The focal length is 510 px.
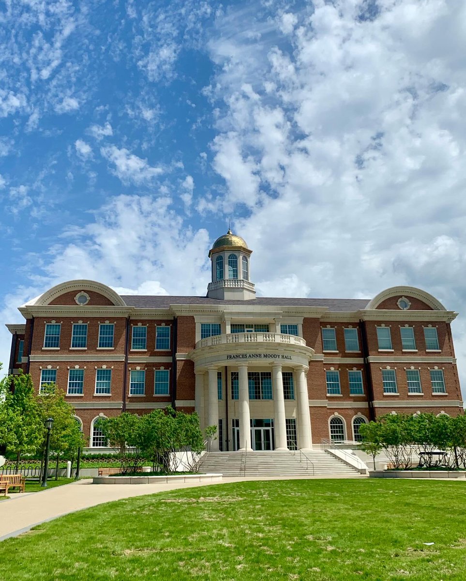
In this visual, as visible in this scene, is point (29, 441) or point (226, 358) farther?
point (226, 358)

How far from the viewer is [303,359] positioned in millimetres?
39625

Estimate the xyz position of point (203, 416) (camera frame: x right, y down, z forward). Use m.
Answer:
(-2.29, 9.76, 39.41)

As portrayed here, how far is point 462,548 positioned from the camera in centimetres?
884

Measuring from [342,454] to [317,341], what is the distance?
1126 centimetres

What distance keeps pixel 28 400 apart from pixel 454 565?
28803mm

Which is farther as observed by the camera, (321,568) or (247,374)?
(247,374)

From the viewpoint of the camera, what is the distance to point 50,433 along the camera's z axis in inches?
1152

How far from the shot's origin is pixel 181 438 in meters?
29.8

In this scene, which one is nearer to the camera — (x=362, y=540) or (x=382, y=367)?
(x=362, y=540)

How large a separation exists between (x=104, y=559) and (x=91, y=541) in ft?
5.34

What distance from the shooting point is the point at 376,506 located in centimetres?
1439

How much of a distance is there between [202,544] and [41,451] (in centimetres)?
2494

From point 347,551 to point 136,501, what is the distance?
967 cm

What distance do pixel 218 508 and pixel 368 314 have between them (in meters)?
33.1

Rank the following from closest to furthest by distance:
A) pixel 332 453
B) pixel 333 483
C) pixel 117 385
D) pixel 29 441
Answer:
pixel 333 483, pixel 29 441, pixel 332 453, pixel 117 385

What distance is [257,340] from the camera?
3850 centimetres

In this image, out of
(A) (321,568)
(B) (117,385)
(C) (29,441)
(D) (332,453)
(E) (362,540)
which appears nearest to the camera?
(A) (321,568)

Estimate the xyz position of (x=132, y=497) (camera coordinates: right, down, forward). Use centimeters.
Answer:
(-355, 734, 1805)

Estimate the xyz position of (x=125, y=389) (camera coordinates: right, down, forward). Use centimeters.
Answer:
(-887, 813, 4181)

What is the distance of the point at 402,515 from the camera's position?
41.7ft

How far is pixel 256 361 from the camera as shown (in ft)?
124

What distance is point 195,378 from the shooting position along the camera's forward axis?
41.2 m
